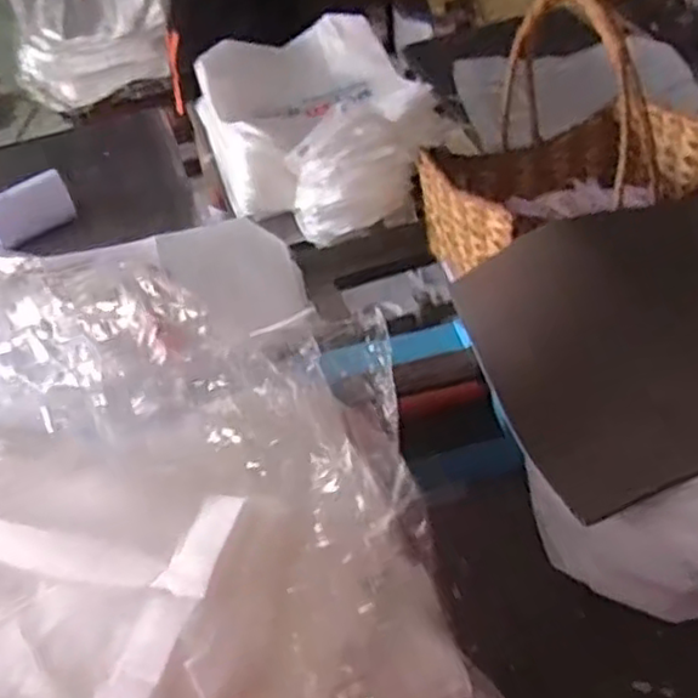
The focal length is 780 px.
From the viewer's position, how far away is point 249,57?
150.8 centimetres

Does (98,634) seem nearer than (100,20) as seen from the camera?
Yes

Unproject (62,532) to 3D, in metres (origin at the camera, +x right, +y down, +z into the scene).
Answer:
(-0.213, 0.137, 0.572)

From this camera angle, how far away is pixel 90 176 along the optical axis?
4.834 feet

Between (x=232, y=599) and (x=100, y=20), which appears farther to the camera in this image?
(x=100, y=20)

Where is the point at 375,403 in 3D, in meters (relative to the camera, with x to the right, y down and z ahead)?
(0.025, 0.053, 0.734)

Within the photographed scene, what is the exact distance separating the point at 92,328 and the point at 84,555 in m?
0.18

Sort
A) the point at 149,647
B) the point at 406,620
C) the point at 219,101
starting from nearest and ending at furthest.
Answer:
the point at 149,647
the point at 406,620
the point at 219,101

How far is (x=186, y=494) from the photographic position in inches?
22.91

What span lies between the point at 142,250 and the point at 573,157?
68.6 cm

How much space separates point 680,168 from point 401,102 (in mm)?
421

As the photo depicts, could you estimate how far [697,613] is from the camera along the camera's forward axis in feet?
2.34

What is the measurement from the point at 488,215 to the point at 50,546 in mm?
619

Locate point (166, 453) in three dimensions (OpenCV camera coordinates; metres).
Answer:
(-0.141, 0.082, 0.601)

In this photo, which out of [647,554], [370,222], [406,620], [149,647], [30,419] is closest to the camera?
[149,647]

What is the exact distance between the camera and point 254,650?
0.51m

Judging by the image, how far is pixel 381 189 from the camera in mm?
1178

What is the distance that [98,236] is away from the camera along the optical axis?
138.9 cm

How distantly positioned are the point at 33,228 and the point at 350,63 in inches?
25.02

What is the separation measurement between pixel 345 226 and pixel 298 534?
0.70m

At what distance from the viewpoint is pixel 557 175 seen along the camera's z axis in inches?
51.21

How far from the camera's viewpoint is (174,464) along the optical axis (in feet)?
1.96

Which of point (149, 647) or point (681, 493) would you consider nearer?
point (149, 647)
